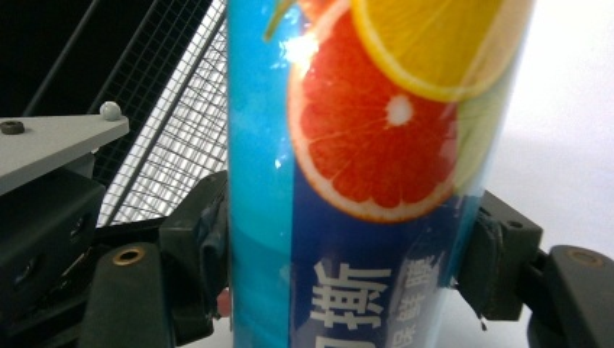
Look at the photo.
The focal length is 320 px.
What distance is the point at (223, 334) from the camera at? Report lengths in centimetres. Return JSON.
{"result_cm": 24.5}

Distance of the tube at (348, 145) from the lens? Report lengths in centimetres. Return JSON.
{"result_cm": 5.5}

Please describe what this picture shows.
A dark robotic gripper holds a shiny blue package printed with citrus slices and Chinese characters, with a wire mesh and a pale surface behind it.

Find the real distance, not the image one, between the point at (438, 235) and the tube at (348, 145). Report lengths in centimetres. Return JSON.
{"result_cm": 2.7}

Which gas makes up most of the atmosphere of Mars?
Carbon dioxide

Who's farther from the camera here, the point at (362, 321) or the point at (556, 39)? Return JSON.
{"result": "point at (556, 39)"}

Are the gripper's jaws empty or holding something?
The gripper's jaws are holding an object.

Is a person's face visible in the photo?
No, it is not.

